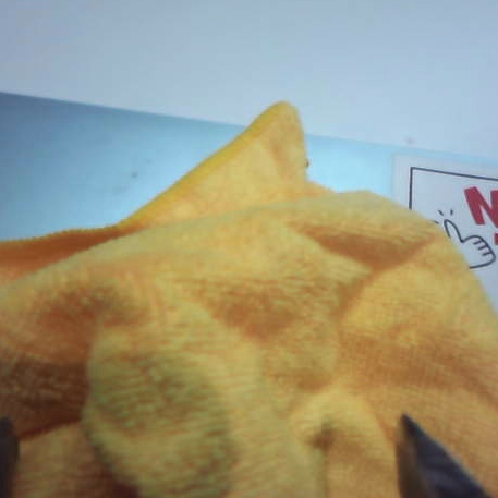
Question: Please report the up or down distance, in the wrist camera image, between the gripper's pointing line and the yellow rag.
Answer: 2 mm up

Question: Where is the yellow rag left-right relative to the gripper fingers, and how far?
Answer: 5 mm to the right

